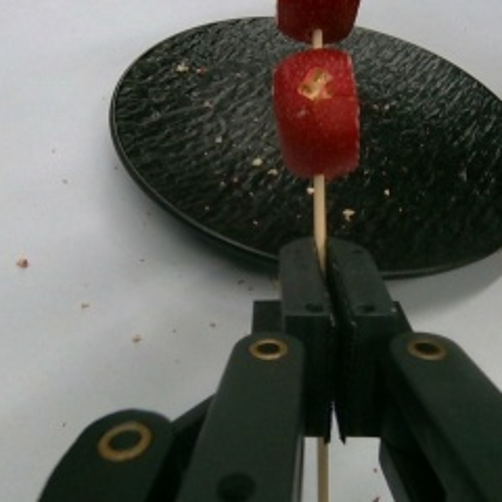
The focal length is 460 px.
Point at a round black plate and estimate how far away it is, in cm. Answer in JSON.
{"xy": [431, 203], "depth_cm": 20.5}
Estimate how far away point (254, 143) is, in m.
0.222
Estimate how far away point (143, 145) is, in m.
0.195
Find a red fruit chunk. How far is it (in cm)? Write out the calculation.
Location: (314, 88)
Edges: (316, 51), (316, 174)
Span in the image = 174 - 51 = 123 px
Physical span ≈ 2.3 cm
Depth = focal length × physical span / span in the image = 460 × 2.3 / 123 = 8.6 cm
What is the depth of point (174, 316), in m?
0.165
